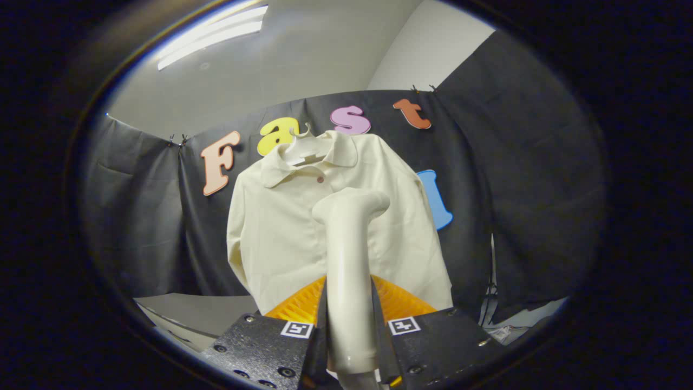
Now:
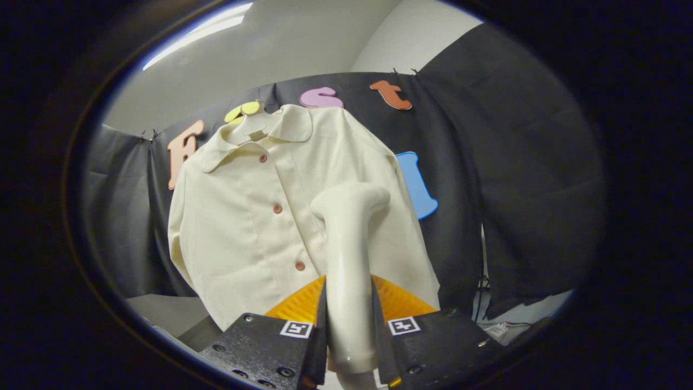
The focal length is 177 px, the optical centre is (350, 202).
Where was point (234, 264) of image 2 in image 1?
[296, 263]
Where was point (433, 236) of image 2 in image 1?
[449, 247]
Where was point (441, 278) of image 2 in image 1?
[454, 285]
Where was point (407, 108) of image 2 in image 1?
[427, 127]
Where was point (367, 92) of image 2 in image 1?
[391, 112]
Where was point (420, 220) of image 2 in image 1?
[438, 232]
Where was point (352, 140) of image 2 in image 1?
[388, 166]
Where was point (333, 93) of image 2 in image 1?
[360, 112]
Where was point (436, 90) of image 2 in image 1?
[452, 108]
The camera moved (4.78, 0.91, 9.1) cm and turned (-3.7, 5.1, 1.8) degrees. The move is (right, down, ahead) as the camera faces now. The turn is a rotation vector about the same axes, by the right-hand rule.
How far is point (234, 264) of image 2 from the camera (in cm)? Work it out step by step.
In image 1: (296, 263)
Lens distortion: too large to triangulate
Depth by eye: about 20.7 cm
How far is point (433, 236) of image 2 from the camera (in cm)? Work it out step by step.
In image 1: (449, 247)
Lens distortion: too large to triangulate
Depth by eye: about 62.6 cm
